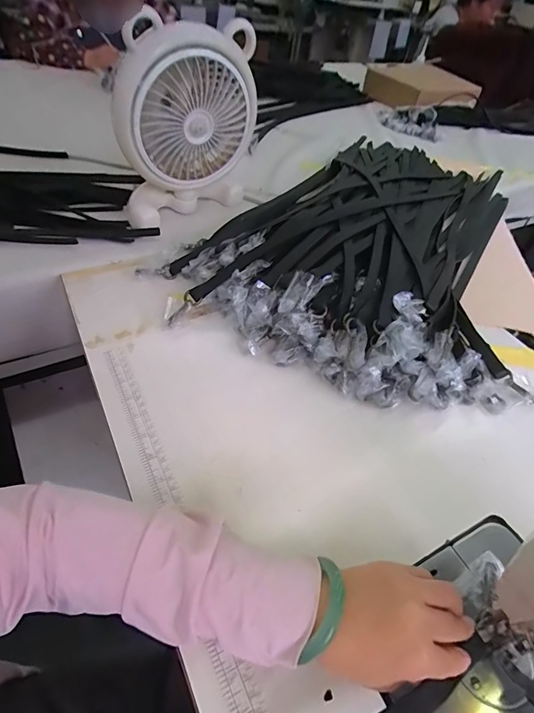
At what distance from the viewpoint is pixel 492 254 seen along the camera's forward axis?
0.736 metres

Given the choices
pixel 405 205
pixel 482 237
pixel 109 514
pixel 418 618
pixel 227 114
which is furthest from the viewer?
pixel 482 237

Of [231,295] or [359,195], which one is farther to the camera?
[359,195]

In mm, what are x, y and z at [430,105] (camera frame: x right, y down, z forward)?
(527, -812, 1310)

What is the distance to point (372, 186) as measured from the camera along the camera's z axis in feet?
2.285

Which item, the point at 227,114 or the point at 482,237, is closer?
the point at 227,114

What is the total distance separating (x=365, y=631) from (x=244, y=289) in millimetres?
359

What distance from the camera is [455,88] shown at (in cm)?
131.2

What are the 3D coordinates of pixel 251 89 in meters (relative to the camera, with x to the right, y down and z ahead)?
(-0.024, -0.406, 0.614)

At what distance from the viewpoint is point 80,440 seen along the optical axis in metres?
0.672

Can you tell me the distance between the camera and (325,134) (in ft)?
3.379

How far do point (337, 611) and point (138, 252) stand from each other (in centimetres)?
53.4

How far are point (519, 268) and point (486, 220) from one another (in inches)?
6.54

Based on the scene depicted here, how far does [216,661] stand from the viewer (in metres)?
0.285

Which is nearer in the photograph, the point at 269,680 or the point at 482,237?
the point at 269,680

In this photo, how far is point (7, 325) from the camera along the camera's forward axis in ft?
1.811

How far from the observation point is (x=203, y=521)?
314 mm

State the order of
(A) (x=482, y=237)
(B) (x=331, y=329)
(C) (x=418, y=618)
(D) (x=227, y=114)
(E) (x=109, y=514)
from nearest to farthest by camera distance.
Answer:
1. (C) (x=418, y=618)
2. (E) (x=109, y=514)
3. (B) (x=331, y=329)
4. (D) (x=227, y=114)
5. (A) (x=482, y=237)

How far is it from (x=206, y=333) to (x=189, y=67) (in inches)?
14.98

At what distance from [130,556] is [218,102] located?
0.624m

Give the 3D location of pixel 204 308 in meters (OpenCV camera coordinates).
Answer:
(-0.083, -0.064, 0.541)

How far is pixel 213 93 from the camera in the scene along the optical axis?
60.7 centimetres

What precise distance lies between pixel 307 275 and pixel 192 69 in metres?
0.364
